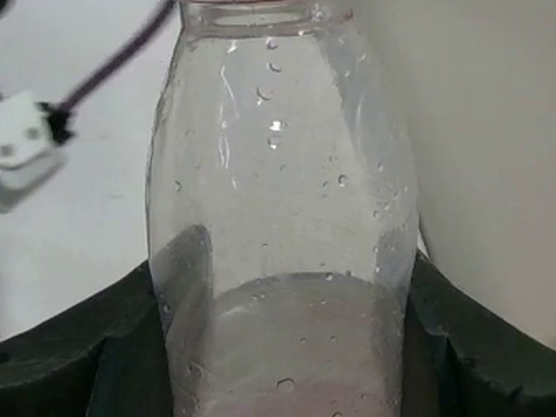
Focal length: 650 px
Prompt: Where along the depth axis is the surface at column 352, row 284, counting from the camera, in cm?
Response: Estimated at 10.1 cm.

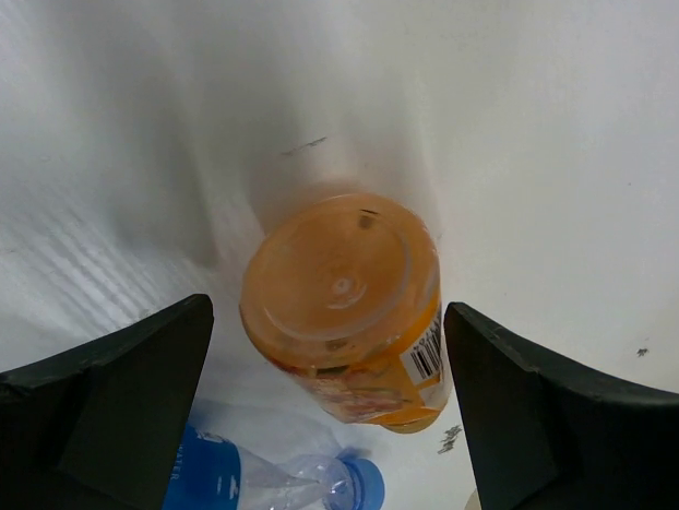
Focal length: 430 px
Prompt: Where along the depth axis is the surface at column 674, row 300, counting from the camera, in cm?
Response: Estimated at 29.8 cm.

